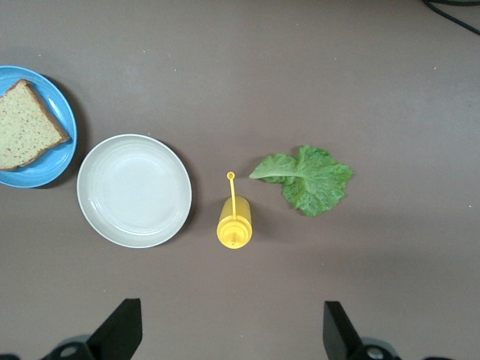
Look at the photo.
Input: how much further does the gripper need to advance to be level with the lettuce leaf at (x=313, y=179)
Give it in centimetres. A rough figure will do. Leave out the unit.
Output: 37
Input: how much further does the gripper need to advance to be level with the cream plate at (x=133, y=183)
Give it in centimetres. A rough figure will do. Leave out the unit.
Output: 39
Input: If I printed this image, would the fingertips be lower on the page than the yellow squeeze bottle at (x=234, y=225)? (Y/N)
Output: Y
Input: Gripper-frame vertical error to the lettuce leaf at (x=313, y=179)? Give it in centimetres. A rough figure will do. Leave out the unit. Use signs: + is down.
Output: -4
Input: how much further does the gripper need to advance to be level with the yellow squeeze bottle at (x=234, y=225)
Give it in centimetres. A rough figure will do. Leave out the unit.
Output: 25
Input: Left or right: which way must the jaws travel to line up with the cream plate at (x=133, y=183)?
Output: left
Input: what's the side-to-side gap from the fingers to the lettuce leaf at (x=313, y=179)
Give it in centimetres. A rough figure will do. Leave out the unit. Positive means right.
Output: 11
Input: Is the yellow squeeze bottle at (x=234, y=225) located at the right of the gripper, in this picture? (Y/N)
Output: N
